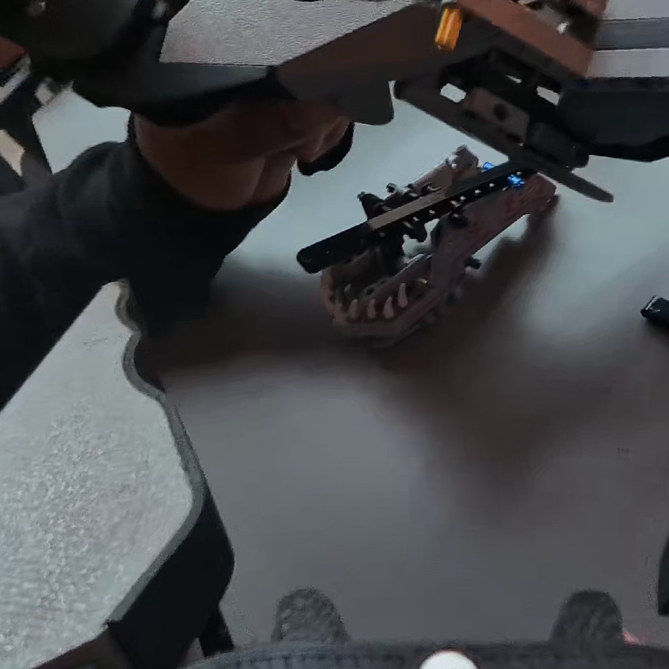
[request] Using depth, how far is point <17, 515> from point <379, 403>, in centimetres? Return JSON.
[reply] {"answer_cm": 17.7}
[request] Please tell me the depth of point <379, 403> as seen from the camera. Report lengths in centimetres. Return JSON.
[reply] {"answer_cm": 24.7}
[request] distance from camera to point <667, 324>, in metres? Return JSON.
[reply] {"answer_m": 0.184}
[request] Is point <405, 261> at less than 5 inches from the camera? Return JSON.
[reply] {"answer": false}
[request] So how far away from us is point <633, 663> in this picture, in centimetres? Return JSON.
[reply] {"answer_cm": 4.8}
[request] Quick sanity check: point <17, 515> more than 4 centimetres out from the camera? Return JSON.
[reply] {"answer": true}
